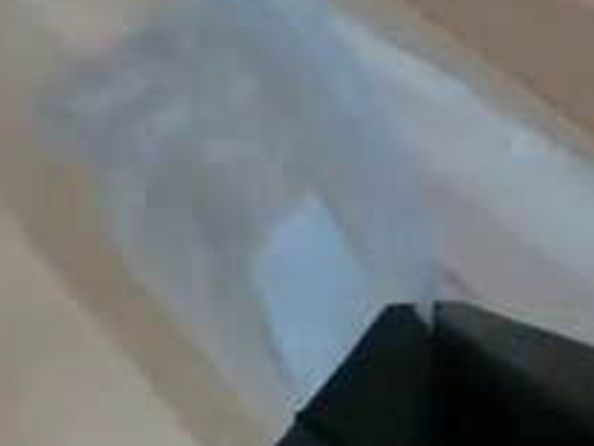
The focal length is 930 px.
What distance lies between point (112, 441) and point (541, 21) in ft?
0.438

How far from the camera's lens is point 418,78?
0.215 meters

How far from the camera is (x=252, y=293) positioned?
20.1 centimetres

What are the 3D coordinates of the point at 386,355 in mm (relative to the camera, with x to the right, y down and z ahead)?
(9, 12, 88)

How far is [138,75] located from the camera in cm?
24.2

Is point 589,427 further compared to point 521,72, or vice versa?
point 521,72

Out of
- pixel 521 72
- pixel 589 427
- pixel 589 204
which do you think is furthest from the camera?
pixel 521 72

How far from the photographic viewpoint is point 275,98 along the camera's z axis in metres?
0.225

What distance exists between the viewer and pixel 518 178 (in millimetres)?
194

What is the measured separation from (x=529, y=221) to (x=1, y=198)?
5.16 inches

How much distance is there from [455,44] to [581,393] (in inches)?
6.34

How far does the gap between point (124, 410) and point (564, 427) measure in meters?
0.147

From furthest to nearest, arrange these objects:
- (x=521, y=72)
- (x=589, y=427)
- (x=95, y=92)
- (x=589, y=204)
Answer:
(x=95, y=92) → (x=521, y=72) → (x=589, y=204) → (x=589, y=427)

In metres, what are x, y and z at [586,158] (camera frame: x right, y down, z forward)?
(0.061, -0.014, 0.192)

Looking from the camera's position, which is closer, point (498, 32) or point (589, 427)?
point (589, 427)

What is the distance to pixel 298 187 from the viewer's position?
0.210m

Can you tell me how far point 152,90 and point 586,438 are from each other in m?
0.195

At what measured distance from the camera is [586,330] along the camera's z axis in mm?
175

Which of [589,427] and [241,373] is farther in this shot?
[241,373]

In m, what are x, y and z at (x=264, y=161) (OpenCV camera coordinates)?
(-0.007, -0.014, 0.217)

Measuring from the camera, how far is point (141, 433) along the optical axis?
0.193m

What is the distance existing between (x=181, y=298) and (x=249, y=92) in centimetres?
5.5

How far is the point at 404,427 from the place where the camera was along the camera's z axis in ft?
0.227
